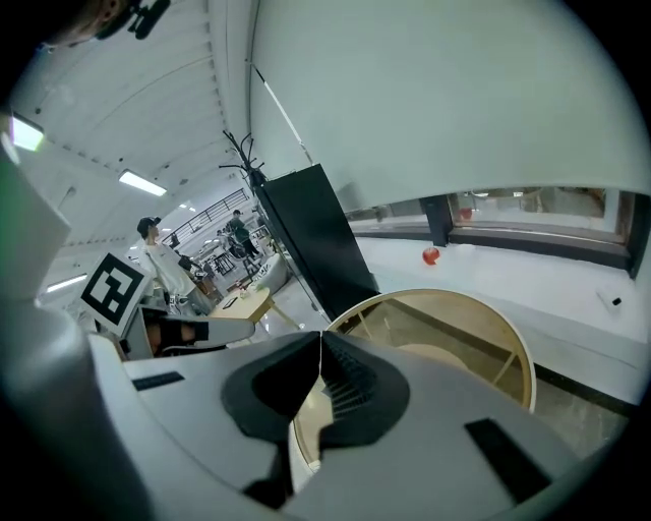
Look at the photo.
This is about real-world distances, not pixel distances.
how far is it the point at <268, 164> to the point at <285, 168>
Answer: Somewhere around 77.7 centimeters.
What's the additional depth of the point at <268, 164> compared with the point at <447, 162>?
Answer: The gap is 180.4 centimeters.
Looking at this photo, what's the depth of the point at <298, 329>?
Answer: That's 132.1 centimeters.
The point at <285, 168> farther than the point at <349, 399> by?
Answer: Approximately 166.9 centimeters.
